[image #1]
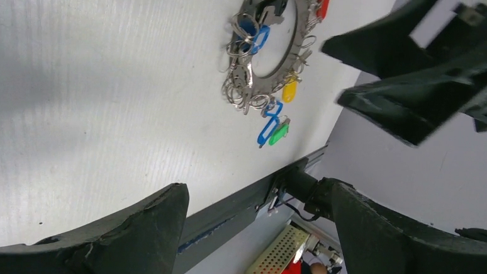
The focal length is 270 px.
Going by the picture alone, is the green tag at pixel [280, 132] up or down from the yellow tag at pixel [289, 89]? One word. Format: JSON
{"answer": "down"}
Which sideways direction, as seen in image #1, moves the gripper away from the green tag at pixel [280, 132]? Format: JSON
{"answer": "left"}
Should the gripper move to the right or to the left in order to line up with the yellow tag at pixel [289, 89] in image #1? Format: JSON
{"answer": "right"}
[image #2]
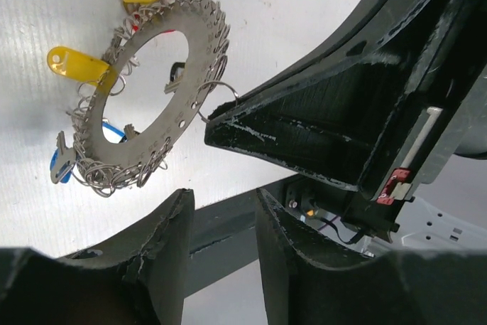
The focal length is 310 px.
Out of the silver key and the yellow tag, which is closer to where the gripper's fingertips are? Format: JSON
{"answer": "silver key"}
